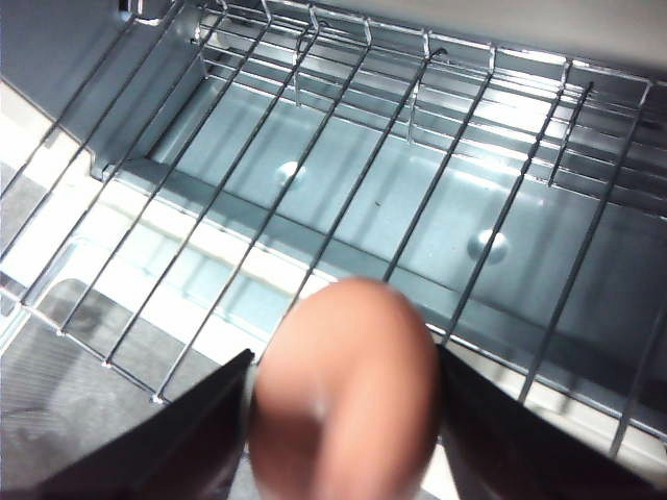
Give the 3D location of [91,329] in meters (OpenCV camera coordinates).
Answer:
(-0.130, 0.042, 0.245)

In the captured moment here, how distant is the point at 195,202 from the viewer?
22.9 cm

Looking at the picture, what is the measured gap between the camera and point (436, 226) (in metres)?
0.211

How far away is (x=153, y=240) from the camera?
23.0cm

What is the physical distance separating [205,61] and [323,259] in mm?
146

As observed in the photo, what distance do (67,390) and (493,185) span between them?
229mm

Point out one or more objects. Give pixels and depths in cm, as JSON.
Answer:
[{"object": "egg", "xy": [344, 401], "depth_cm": 10.0}, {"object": "rack", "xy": [301, 164], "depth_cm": 22.0}]

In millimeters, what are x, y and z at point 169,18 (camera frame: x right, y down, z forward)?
(-86, -115, 235)

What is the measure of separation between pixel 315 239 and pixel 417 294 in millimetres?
54

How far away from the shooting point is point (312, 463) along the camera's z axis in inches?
3.82

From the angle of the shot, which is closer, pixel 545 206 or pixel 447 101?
pixel 545 206

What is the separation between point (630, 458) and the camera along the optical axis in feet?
0.505

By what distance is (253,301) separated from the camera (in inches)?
8.04

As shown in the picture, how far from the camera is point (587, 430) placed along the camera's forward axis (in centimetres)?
15.9

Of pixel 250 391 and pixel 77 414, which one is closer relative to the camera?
pixel 250 391

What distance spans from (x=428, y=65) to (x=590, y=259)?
0.112m

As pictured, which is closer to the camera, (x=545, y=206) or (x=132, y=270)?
(x=545, y=206)

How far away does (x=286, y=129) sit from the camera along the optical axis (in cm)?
25.0
